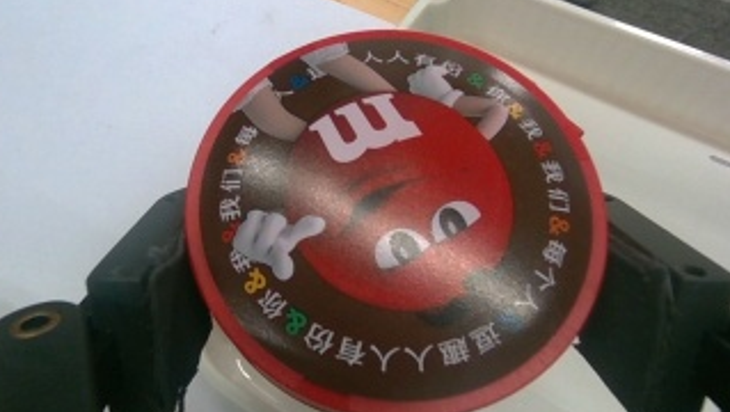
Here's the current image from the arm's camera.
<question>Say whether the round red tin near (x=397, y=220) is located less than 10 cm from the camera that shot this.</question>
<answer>yes</answer>
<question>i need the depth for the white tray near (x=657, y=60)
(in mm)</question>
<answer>about 216 mm</answer>
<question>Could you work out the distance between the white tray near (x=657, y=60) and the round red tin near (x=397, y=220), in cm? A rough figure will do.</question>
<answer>about 20 cm</answer>
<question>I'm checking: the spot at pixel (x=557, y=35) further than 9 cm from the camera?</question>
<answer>yes</answer>
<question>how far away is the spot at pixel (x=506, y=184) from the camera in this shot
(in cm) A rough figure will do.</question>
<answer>about 8 cm</answer>
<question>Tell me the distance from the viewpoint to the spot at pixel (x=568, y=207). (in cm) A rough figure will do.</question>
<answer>about 8 cm</answer>
